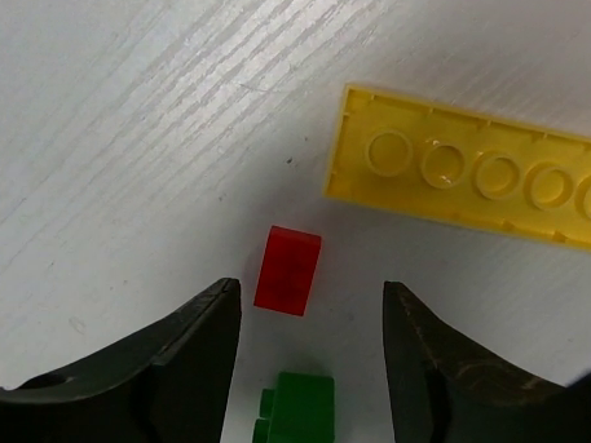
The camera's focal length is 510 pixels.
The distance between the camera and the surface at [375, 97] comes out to 14 centimetres.
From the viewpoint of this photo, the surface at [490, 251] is 16 centimetres away.
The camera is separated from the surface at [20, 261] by 17 centimetres.
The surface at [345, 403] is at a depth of 17 centimetres.
